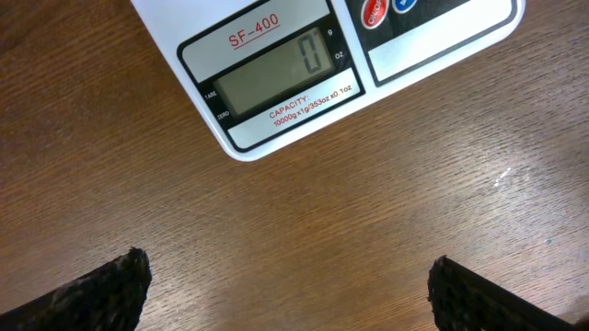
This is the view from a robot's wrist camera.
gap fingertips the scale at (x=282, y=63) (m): 0.088
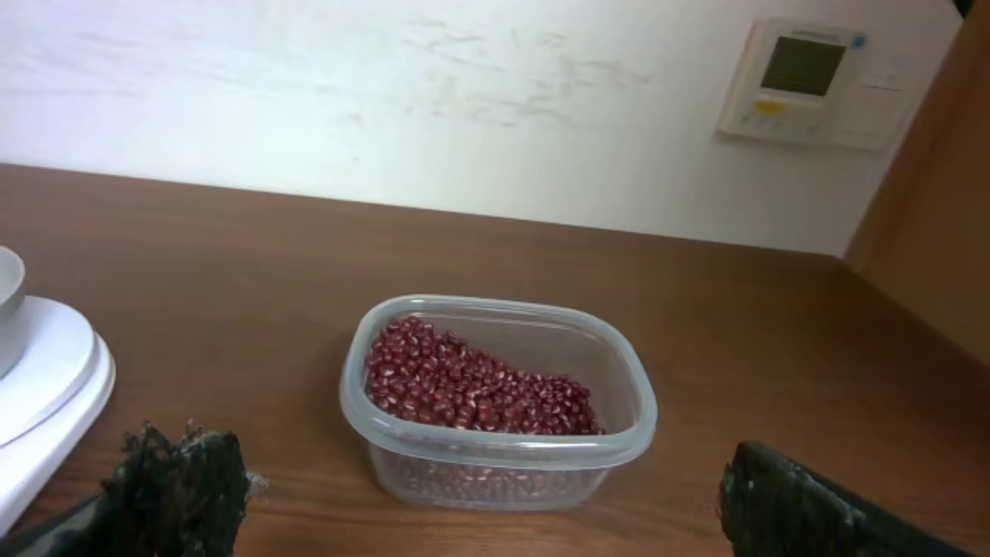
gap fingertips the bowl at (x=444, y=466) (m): 0.161
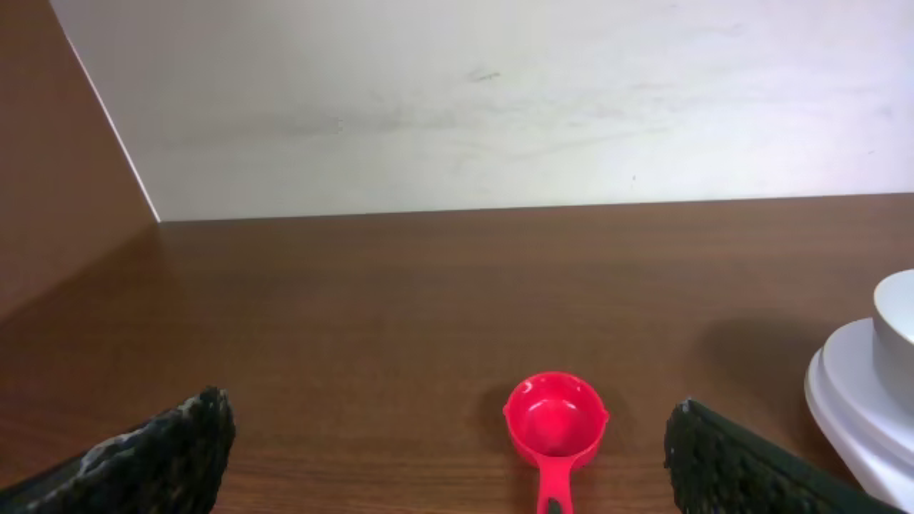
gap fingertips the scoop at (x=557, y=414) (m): 0.221
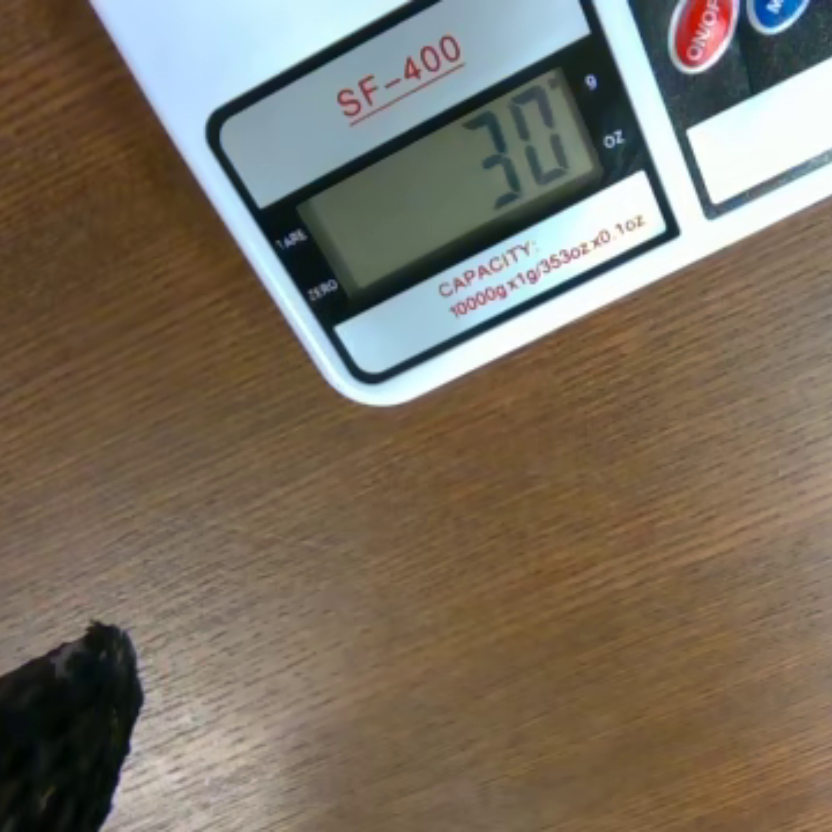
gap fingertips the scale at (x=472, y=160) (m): 0.088
